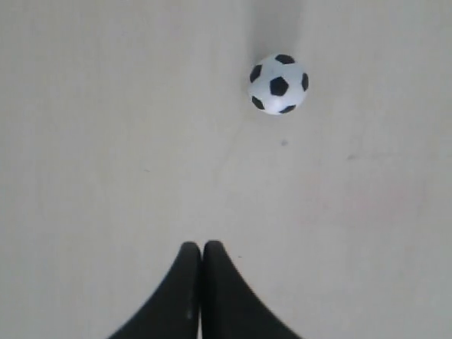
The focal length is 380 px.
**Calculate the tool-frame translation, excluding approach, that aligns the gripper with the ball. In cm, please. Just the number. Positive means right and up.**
(+4.1, +4.3)

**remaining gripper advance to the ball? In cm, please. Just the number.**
10.6

